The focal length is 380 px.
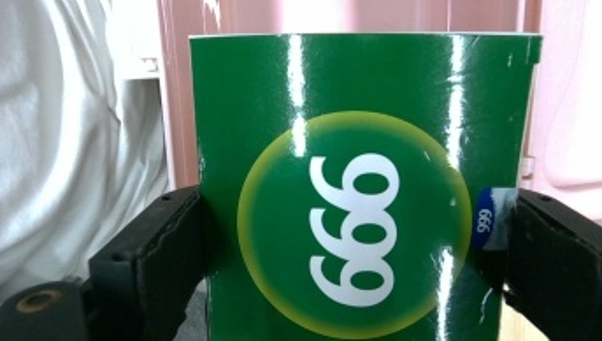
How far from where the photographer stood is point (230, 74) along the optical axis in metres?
0.082

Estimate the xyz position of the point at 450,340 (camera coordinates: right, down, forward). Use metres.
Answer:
(0.035, 0.039, 0.086)

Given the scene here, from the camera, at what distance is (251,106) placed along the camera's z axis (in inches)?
3.22

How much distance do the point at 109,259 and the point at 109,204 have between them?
0.322 meters

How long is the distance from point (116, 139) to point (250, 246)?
283 millimetres

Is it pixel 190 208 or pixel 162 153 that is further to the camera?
pixel 162 153

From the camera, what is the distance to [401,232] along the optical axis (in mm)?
81

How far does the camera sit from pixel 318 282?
0.281ft

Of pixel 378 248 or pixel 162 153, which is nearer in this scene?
pixel 378 248

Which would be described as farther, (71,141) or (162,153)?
(162,153)

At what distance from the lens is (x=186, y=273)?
3.26 inches

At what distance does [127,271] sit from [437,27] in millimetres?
280

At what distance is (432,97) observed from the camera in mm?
76

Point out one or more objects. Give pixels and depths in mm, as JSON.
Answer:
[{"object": "green box", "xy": [353, 210], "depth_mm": 81}]

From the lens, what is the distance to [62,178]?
0.308 metres

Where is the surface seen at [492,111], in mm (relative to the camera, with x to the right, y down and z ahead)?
(39, -12, 77)

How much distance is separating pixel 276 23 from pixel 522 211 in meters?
0.244

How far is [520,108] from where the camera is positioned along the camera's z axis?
0.077 meters
